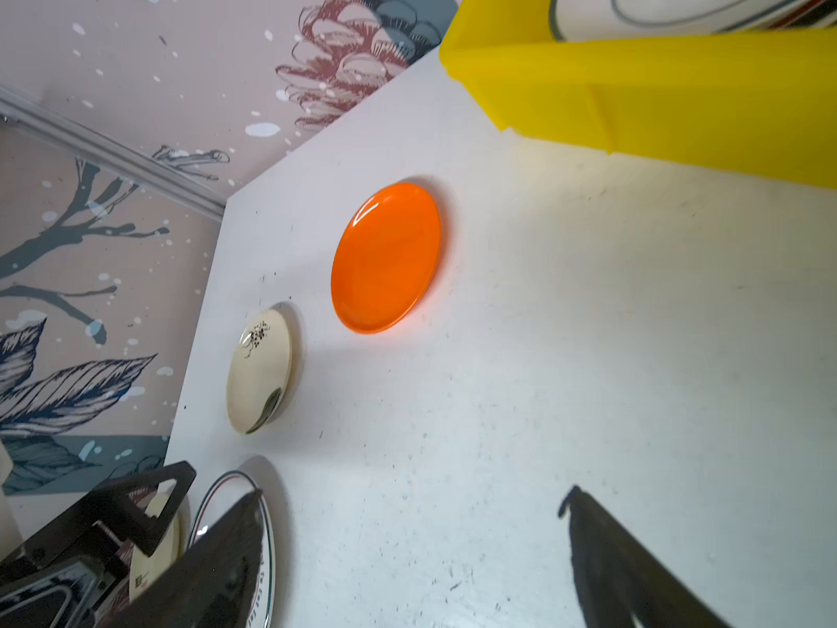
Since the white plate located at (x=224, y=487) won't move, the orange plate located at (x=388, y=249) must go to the left in the image to meet it.
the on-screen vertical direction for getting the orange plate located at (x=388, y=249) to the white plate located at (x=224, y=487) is down
